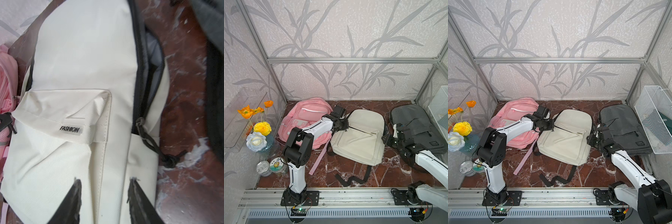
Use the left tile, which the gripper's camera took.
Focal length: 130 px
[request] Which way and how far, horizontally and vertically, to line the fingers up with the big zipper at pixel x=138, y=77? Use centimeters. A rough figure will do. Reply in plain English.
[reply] 4 centimeters right and 5 centimeters up to line up with the big zipper at pixel x=138, y=77.
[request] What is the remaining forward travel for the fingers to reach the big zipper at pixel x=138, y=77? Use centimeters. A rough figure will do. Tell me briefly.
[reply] Still 10 centimeters.
